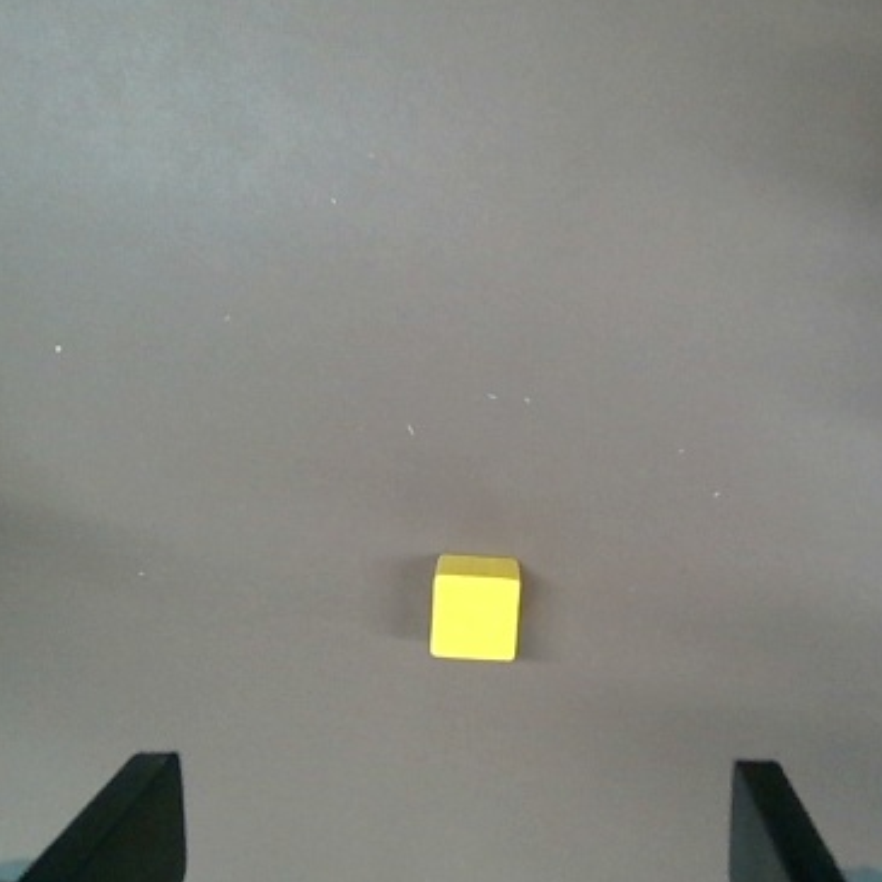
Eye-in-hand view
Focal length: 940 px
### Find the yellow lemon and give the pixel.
Yellow lemon not visible

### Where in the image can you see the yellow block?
column 474, row 607

